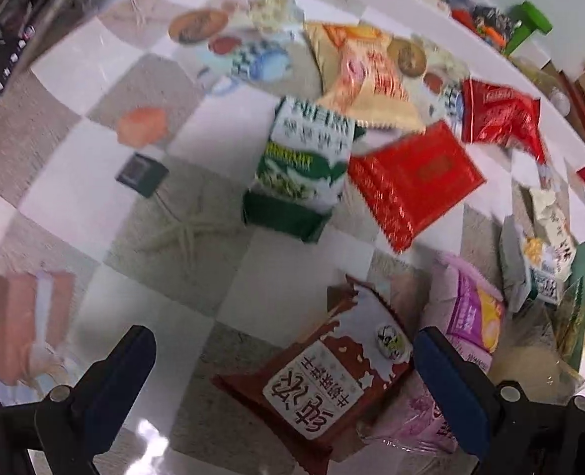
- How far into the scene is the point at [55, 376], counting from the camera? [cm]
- 10.1 cm.
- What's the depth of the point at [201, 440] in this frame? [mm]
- 111 mm.
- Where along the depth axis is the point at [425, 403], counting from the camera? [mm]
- 110 mm.
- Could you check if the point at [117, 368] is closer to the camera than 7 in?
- Yes.
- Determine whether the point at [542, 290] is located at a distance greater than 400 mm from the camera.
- No.
